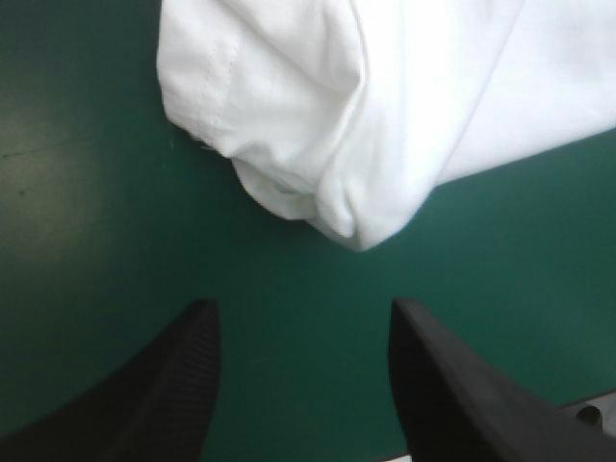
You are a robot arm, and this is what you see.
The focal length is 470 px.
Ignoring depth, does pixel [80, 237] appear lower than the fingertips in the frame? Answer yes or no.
no

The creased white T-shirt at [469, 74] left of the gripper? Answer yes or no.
no

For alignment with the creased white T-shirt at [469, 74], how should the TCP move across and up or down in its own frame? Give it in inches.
right: 2.1in, up: 2.2in

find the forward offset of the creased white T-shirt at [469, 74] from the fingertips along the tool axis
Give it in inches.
2.4in

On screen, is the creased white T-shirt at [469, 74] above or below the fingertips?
above

